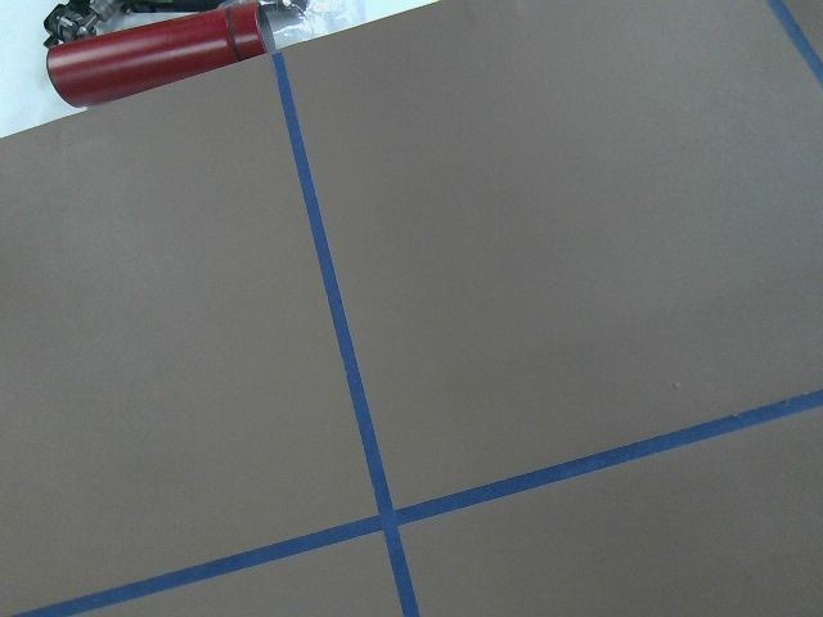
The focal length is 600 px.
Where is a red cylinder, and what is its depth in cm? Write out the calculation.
Location: (98, 70)
Opposite edges: (52, 81), (260, 29)
Apparent span = √((260 − 52)² + (81 − 29)²) = 214 px
Actual span ≈ 19.5 cm
Depth = focal length × actual span ÷ apparent span = 600 × 19.5 ÷ 214 = 54.7 cm
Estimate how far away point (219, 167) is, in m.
0.49
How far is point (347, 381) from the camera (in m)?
0.42
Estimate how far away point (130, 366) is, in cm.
44.5
